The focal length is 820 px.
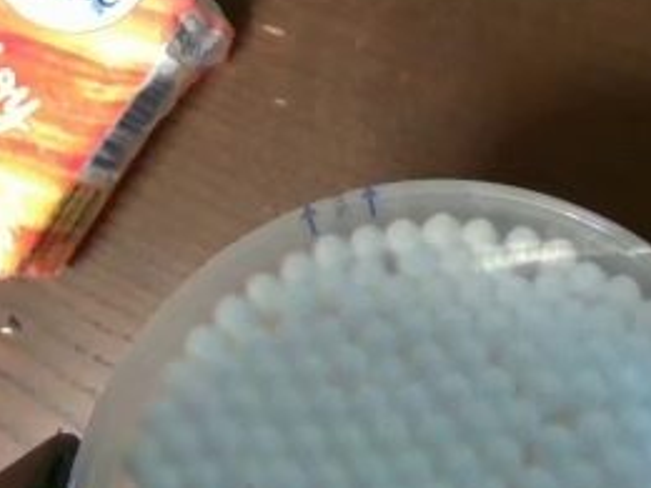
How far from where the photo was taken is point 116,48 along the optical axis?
0.583 ft

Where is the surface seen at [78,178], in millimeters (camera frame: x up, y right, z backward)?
(14, -52, -182)

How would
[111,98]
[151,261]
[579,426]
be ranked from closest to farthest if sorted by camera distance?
1. [579,426]
2. [111,98]
3. [151,261]

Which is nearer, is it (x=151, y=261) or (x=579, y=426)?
(x=579, y=426)

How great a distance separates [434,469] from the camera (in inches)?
3.22

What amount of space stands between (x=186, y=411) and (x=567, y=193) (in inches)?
5.03

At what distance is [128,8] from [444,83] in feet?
0.241

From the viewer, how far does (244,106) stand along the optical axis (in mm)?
202

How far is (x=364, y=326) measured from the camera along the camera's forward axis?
8.7 centimetres

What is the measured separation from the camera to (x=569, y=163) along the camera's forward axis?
18.9cm

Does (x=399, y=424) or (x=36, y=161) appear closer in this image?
(x=399, y=424)

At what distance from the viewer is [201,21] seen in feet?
0.605

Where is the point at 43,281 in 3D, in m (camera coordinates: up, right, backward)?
(-0.009, -0.068, -0.208)

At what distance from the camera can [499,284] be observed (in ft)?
0.284

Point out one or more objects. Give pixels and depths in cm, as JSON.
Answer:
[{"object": "orange kleenex pack", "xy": [36, 58], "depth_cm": 17.9}]

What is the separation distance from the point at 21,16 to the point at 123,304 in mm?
70

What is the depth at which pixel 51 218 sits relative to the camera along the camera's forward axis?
182 millimetres

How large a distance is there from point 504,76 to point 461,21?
0.68 inches
